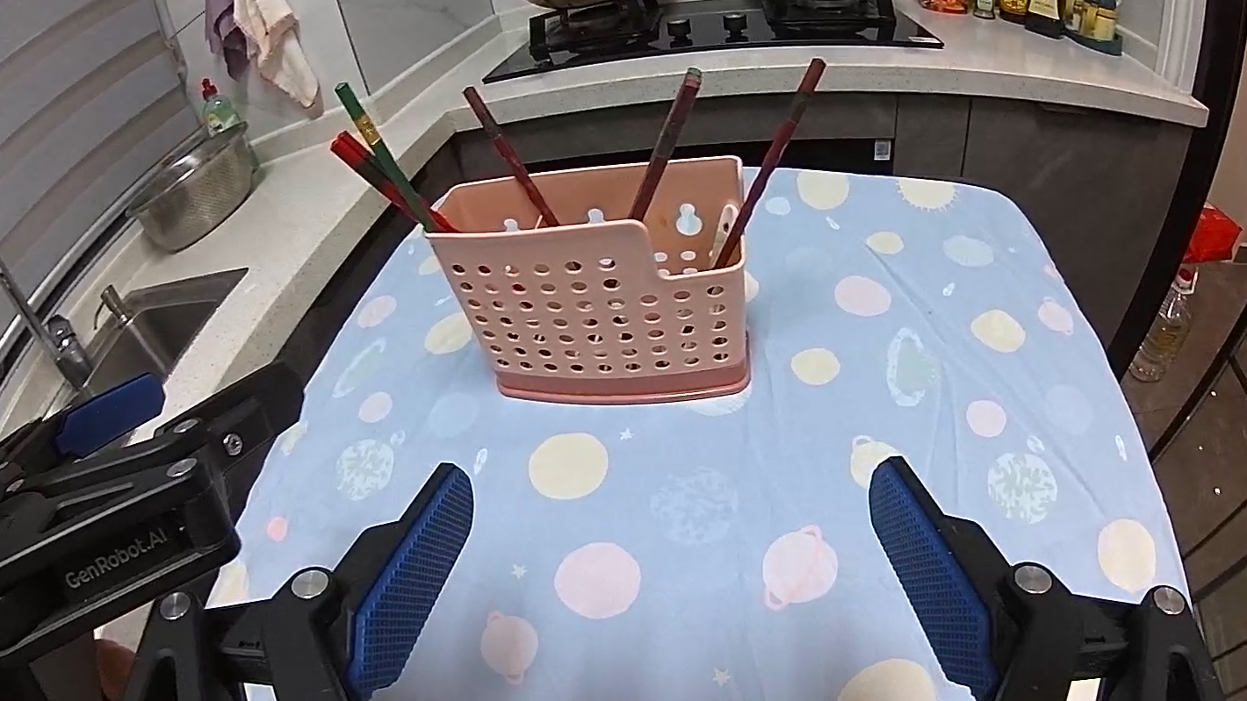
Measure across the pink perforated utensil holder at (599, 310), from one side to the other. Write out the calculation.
Physical span ≈ 15.7 cm
Opposite edges: (581, 169), (599, 402)
Apparent span = √((599 - 581)² + (402 - 169)²) = 234 px
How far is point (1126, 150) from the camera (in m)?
0.655
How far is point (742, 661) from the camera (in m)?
0.235
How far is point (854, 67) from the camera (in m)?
0.654
